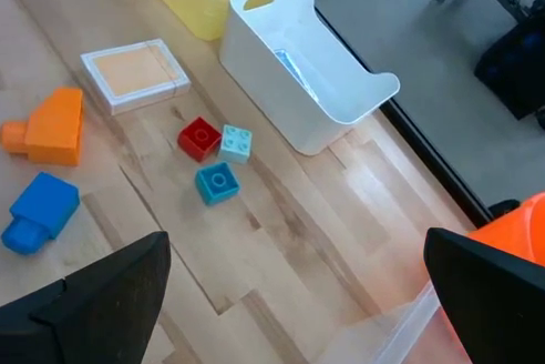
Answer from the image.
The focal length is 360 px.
Q1. Would you say the orange brick located at [44, 139] is less than 200 millimetres from the gripper's fingertips?
1. No
2. Yes
A1. 1

